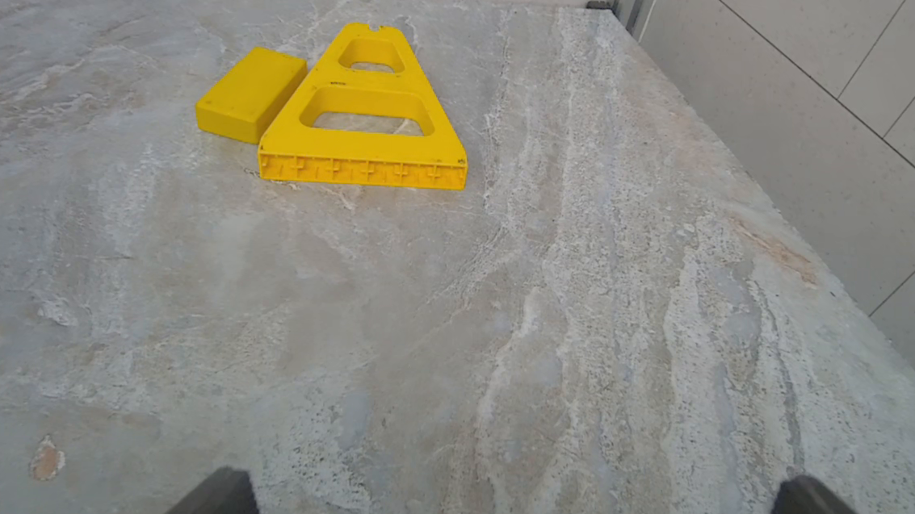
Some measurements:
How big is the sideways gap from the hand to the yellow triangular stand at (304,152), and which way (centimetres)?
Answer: left by 10.1 cm
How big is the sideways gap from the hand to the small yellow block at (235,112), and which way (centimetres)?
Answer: left by 14.0 cm
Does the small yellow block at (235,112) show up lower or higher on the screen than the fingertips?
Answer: higher
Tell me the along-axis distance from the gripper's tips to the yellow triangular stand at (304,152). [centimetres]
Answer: around 17.3 cm
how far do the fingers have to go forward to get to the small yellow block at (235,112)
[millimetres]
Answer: around 192 mm
